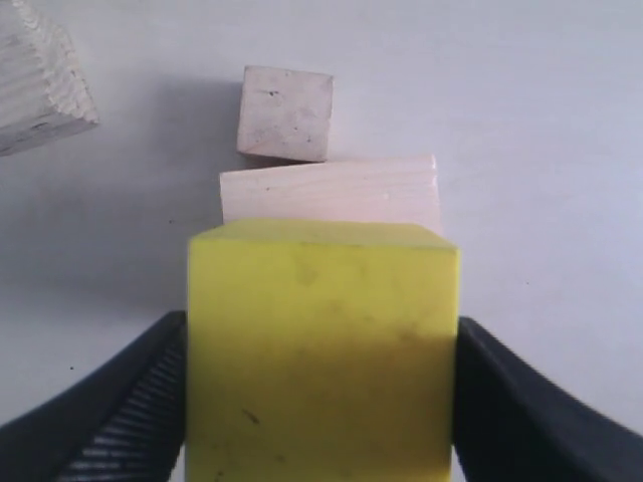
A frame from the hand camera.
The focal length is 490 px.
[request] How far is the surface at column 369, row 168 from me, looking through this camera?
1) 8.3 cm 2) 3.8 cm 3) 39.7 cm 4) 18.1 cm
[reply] 4)
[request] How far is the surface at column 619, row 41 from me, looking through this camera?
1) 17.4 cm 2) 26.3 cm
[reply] 2)
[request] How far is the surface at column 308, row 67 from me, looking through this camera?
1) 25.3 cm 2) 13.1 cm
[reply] 1)
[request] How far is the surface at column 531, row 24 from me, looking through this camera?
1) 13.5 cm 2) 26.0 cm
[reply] 2)
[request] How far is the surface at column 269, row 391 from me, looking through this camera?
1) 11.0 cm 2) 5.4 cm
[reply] 1)
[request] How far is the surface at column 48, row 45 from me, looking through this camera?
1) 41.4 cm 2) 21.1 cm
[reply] 2)
